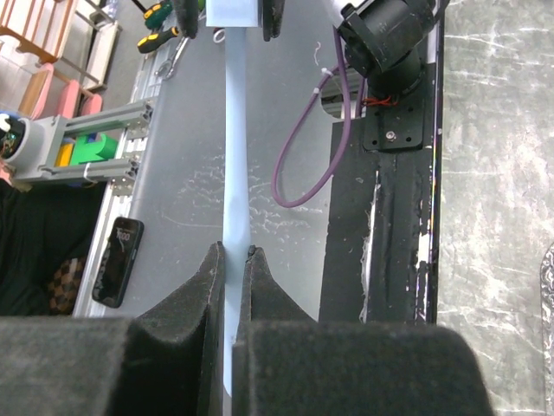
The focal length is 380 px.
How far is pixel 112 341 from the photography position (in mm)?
32

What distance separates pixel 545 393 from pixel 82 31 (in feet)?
9.55

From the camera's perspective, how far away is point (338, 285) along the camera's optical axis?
44.6 cm

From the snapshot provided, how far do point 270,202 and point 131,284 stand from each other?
11.01 inches

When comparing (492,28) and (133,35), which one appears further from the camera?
(133,35)

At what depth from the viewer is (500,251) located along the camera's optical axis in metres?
0.39

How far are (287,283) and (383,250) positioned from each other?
12.5 cm

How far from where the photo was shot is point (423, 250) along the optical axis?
419mm

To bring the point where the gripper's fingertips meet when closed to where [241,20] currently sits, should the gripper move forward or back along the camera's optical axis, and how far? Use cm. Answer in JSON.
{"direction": "back", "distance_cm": 4.8}

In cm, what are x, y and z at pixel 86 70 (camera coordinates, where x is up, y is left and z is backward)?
(90.1, 125.5, -237.5)

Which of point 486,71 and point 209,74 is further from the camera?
point 209,74

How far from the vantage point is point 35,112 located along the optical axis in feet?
6.43

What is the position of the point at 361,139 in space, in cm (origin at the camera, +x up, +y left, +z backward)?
(8.8, -10.7, -48.9)

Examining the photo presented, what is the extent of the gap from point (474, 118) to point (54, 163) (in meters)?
0.81

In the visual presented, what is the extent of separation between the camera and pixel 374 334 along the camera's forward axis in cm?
3.3

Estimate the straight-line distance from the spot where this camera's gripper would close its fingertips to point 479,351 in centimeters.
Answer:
32.6

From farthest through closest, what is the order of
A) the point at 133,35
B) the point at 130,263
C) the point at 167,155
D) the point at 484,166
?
1. the point at 133,35
2. the point at 167,155
3. the point at 130,263
4. the point at 484,166

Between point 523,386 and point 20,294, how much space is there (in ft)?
3.24

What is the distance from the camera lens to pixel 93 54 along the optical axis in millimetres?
2421

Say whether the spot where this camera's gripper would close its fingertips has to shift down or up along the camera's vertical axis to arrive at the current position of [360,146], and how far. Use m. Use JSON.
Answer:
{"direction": "up", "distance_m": 0.096}

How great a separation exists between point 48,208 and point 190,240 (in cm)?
55.2

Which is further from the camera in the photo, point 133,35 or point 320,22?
point 133,35

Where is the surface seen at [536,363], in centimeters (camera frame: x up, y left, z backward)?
(-13.9, -23.0, -34.7)

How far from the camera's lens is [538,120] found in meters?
0.41

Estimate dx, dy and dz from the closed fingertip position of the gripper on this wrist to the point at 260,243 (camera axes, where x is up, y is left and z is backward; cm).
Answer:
(-3.0, 0.9, -36.7)

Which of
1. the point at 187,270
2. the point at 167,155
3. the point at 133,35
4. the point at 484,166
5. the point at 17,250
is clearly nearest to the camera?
the point at 484,166

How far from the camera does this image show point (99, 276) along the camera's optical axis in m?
0.62
